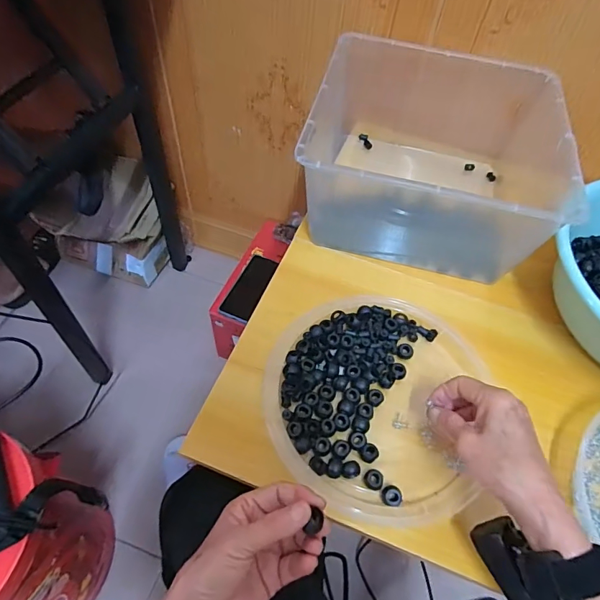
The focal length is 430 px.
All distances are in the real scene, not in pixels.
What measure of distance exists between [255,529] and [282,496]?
0.042 meters

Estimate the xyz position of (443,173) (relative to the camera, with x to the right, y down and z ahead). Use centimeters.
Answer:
(22.5, -19.8, 67.4)

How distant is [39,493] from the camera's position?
20.00 inches

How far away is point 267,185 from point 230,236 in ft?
0.911

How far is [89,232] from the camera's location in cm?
97.6

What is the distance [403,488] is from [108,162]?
90.5 centimetres

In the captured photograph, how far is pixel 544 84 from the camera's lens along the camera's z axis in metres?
0.579

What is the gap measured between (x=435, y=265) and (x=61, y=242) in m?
0.975

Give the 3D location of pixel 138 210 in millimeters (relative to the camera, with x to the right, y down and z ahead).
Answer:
(-370, -205, 985)

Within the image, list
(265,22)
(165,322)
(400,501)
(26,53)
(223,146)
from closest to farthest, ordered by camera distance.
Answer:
(400,501) < (26,53) < (265,22) < (223,146) < (165,322)

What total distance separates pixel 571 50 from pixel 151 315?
36.78 inches

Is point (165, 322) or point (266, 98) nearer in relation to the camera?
point (266, 98)

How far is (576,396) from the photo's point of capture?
1.507 feet

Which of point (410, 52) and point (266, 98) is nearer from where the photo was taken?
point (410, 52)

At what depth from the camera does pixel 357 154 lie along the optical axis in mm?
668

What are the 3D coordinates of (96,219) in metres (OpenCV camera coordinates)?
(-0.462, -0.182, 0.975)

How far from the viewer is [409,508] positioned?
14.94 inches

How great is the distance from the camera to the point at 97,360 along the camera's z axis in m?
0.840

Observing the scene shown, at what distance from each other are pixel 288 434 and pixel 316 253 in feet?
0.769

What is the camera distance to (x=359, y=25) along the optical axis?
0.610m

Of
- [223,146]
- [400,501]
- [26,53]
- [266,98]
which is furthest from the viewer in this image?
[223,146]

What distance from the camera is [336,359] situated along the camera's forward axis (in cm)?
45.7

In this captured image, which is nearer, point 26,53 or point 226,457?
point 226,457
